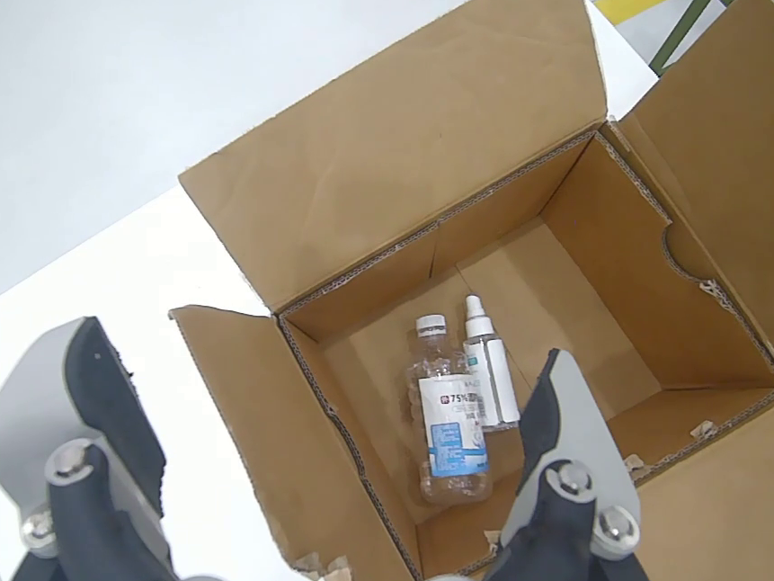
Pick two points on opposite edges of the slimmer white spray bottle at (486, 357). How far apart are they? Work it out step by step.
Real size ~ 13.9 cm
Edge pixels: (472, 295), (503, 429)
Apparent size = sqrt((503 - 472)**2 + (429 - 295)**2) = 138 px
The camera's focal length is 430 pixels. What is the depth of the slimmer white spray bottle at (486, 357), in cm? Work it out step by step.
Depth = focal length * real size / apparent size = 430 * 13.9 / 138 = 43.3 cm
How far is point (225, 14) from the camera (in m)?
1.346
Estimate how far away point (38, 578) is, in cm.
7.9
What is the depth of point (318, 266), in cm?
33.3
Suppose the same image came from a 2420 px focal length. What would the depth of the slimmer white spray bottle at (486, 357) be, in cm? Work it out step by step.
Depth = focal length * real size / apparent size = 2420 * 13.9 / 138 = 243.8 cm
